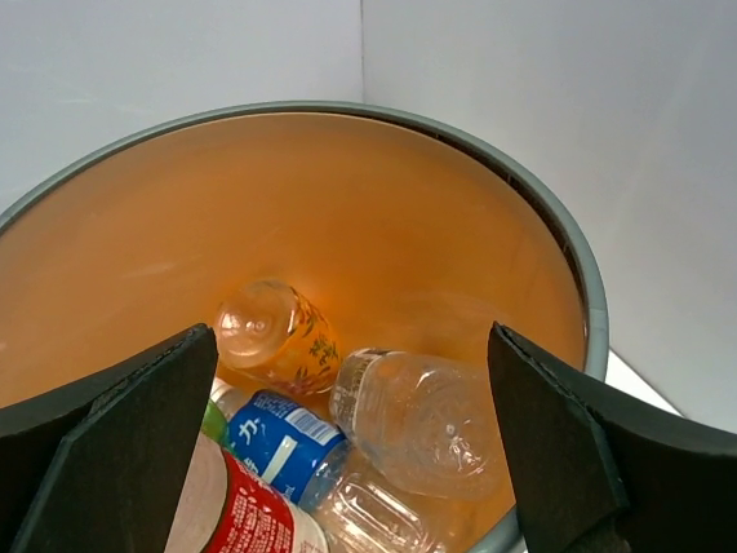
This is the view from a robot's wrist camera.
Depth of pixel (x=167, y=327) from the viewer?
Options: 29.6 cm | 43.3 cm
29.6 cm
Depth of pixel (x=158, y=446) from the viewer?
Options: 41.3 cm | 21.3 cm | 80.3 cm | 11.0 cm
11.0 cm
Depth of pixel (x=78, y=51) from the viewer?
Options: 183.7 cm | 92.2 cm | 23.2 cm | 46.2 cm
46.2 cm
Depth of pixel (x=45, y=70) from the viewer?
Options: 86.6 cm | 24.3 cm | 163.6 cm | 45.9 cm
45.9 cm
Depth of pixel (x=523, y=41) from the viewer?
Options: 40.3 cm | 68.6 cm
40.3 cm
